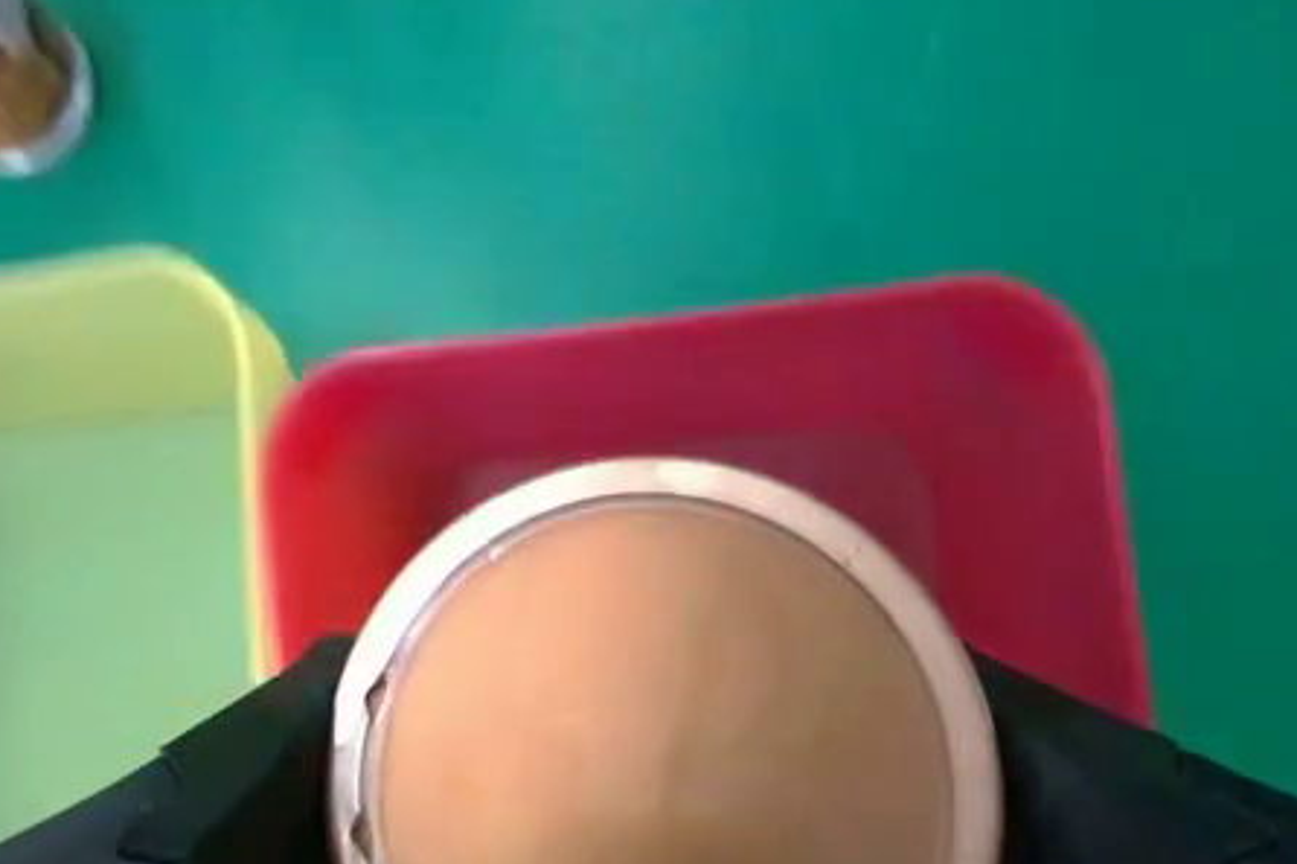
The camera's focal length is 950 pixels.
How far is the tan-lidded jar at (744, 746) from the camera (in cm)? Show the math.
Physical size ≈ 5.2 cm
Edges: (335, 746), (993, 746)
Size in the image = 993 − 335 = 658 px
Distance from the camera = focal length × physical size ÷ size in the image = 950 × 5.2 ÷ 658 = 7.5 cm
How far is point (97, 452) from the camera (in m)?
0.223
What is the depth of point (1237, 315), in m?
0.201
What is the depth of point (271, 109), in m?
0.227
